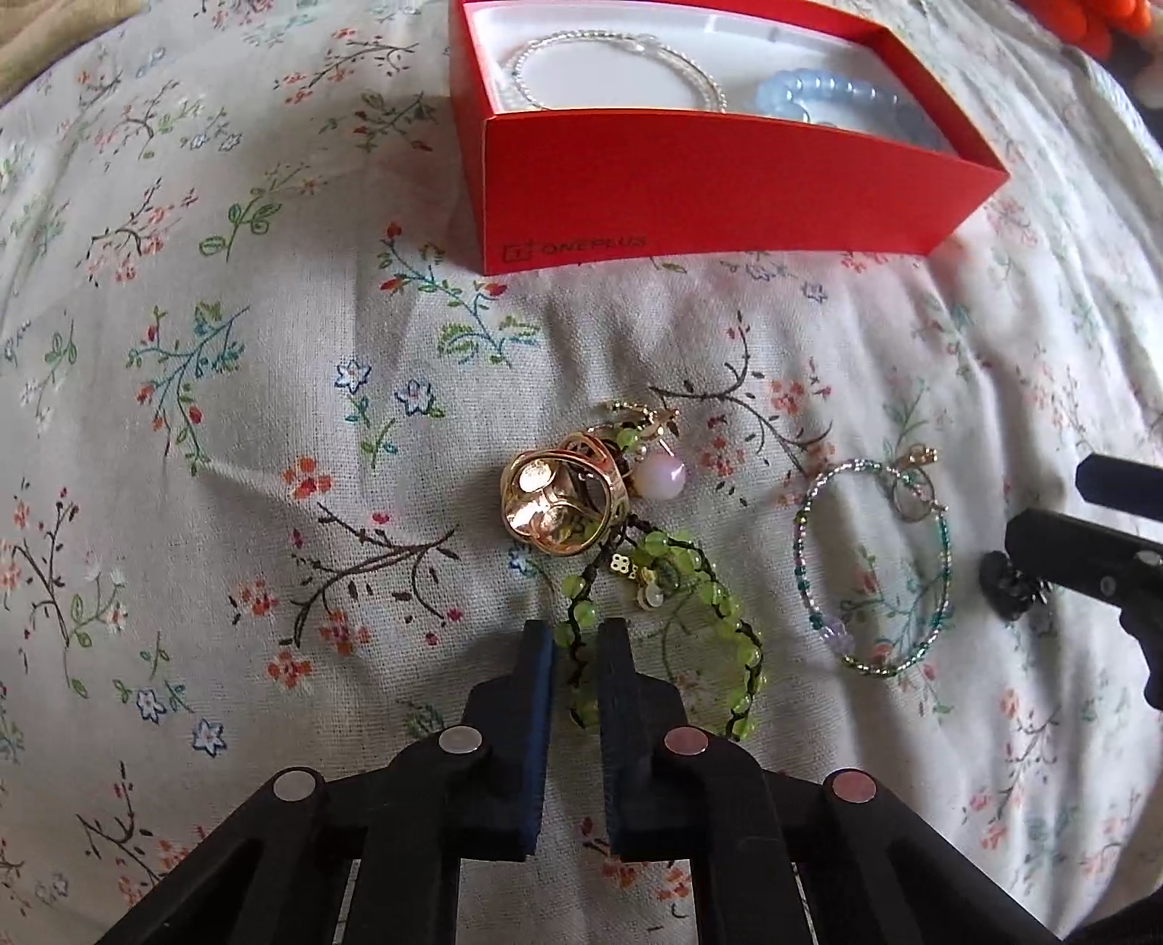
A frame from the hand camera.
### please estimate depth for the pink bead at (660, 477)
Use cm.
12.9 cm.

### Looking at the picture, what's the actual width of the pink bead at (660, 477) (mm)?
13 mm.

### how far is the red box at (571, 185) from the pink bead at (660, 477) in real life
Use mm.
74 mm.

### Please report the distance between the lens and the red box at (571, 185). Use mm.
112 mm.

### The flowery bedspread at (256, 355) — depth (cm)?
11.9 cm.

